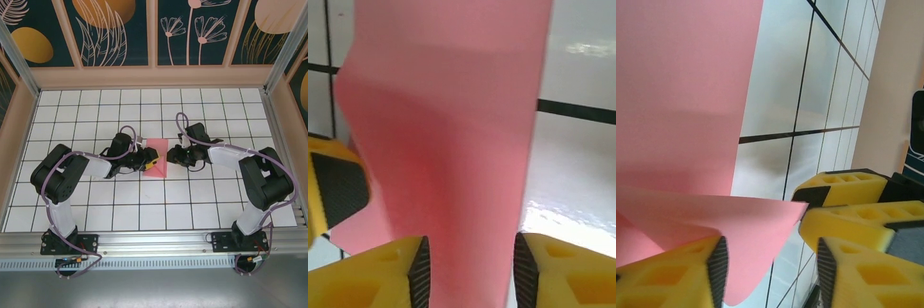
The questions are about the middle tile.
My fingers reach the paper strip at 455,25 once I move 0.5cm to the left, 4.1cm up and 6.5cm forward.
